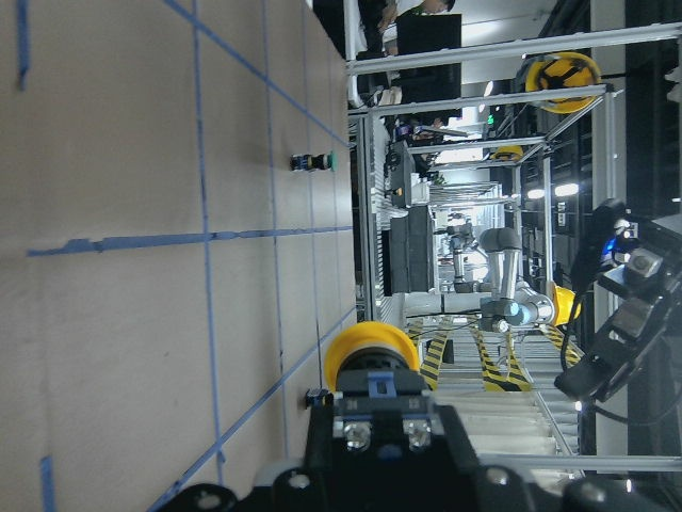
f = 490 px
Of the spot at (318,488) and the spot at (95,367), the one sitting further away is the spot at (95,367).
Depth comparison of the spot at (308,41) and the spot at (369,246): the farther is the spot at (369,246).
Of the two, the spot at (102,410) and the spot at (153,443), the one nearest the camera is the spot at (102,410).
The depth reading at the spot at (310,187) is 102.9 centimeters.
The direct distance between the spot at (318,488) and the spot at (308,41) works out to 108.4 centimeters.
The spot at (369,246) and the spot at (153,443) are 163.9 centimeters apart.
